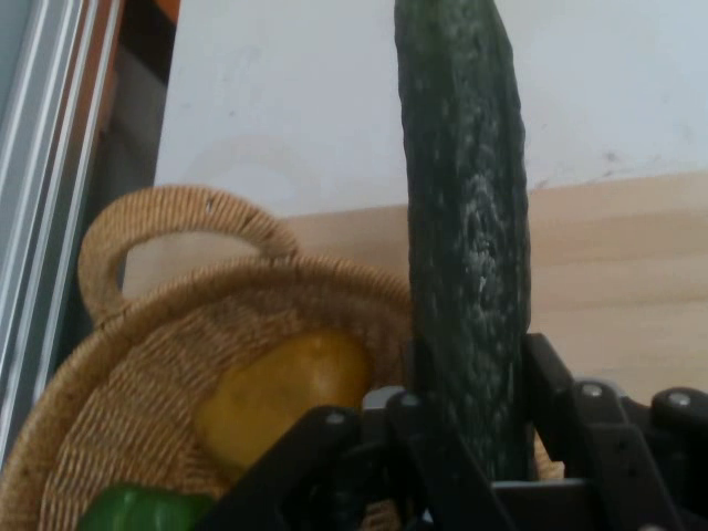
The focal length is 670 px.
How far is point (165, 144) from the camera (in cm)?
45.1
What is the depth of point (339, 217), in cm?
38.6
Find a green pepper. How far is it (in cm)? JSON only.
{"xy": [126, 506], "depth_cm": 29.8}
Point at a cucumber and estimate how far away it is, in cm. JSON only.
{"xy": [460, 107], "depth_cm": 16.7}
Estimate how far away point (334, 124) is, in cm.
41.7
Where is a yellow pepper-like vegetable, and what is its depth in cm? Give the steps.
Location: (318, 367)
Edge pixels: (201, 442), (362, 347)
Size in the image = sqrt((362 - 201)**2 + (442 - 347)**2) = 187 px
Actual size ~ 9.4 cm
Distance = focal length * actual size / size in the image = 670 * 9.4 / 187 = 33.7 cm
